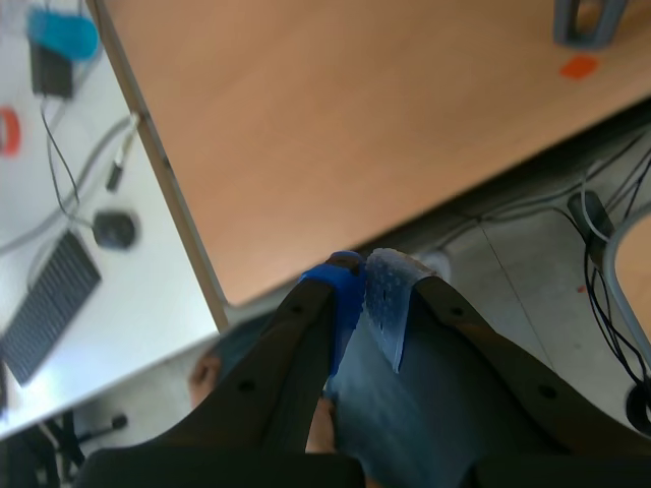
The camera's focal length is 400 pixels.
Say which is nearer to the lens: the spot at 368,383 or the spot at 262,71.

The spot at 262,71.

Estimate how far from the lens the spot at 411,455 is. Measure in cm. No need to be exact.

60 cm.

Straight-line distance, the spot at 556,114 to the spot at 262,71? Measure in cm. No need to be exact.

33 cm.

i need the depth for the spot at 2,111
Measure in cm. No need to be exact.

78 cm.

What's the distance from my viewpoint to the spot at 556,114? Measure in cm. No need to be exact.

35 cm.

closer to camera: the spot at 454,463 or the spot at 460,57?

The spot at 454,463.

